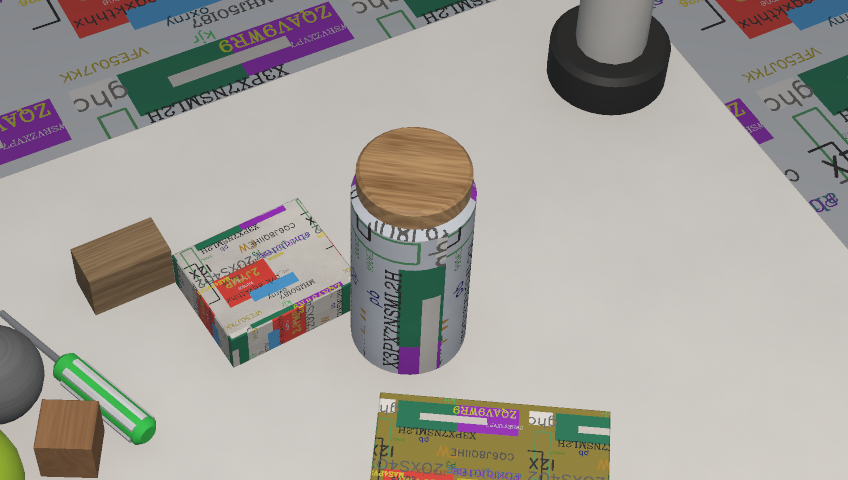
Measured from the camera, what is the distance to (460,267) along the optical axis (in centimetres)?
99.8

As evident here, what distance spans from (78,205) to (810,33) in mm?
1443

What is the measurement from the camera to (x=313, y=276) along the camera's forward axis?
107.2cm

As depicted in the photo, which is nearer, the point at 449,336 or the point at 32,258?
the point at 449,336

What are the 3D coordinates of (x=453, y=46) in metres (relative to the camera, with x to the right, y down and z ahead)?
(0.020, -0.132, 1.234)

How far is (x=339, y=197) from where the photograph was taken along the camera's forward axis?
1.15m

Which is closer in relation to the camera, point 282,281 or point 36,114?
point 282,281

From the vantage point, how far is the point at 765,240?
113.6cm

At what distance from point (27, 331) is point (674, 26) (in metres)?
1.46

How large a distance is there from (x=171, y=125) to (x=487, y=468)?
36.6 centimetres

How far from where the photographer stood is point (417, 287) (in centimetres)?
99.1

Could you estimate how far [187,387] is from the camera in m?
1.05

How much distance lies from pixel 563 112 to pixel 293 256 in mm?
229

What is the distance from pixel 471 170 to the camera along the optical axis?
0.97 meters

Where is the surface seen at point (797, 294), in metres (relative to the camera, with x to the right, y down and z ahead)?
(0.230, 0.034, 1.110)

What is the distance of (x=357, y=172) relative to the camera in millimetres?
963

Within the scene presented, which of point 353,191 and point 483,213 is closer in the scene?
point 353,191
